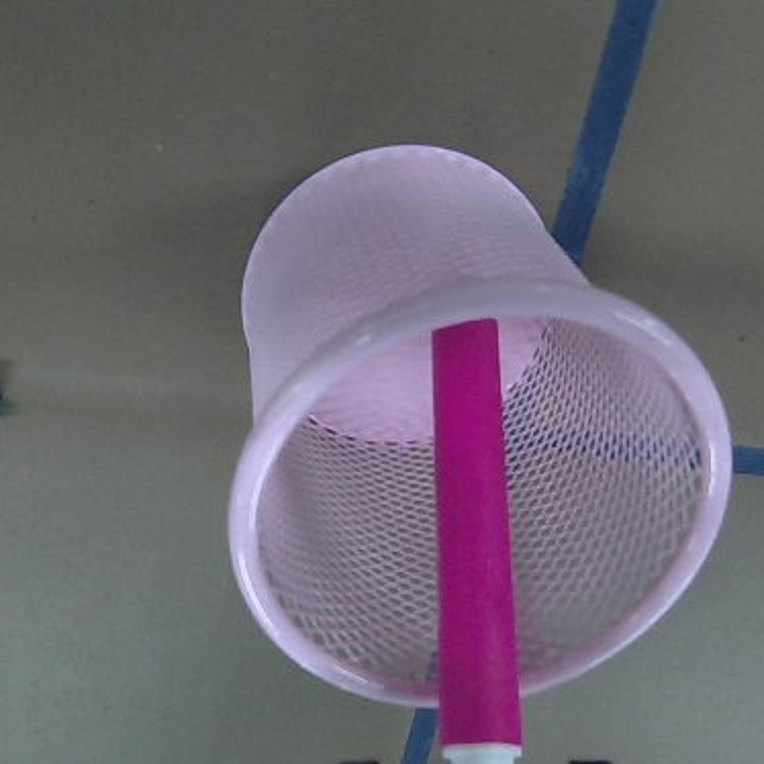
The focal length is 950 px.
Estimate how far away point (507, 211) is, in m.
0.209
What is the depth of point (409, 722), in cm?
34.1
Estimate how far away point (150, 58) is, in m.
0.207
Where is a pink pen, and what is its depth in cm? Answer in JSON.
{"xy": [474, 564], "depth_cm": 18.1}
